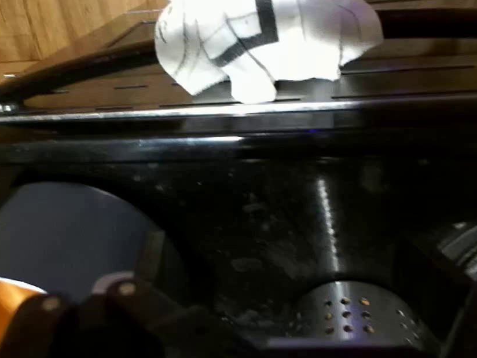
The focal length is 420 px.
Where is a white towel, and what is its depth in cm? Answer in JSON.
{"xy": [253, 37], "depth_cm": 33.9}
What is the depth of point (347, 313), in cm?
35.3
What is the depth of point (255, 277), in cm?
40.6
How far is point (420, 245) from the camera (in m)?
0.143
